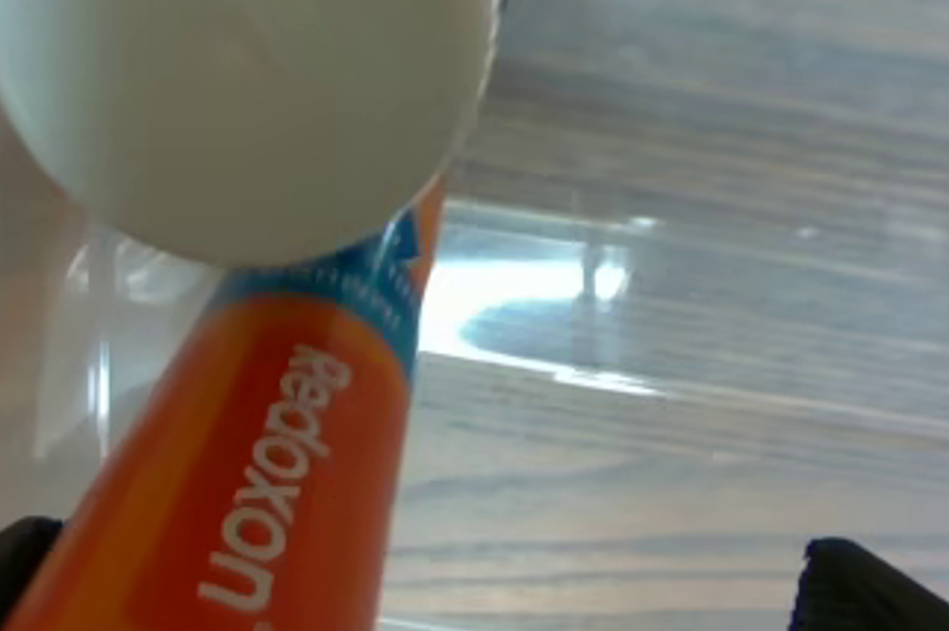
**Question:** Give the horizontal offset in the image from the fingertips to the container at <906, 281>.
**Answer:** right: 3.6 in

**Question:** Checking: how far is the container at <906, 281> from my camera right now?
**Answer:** 7.2 in

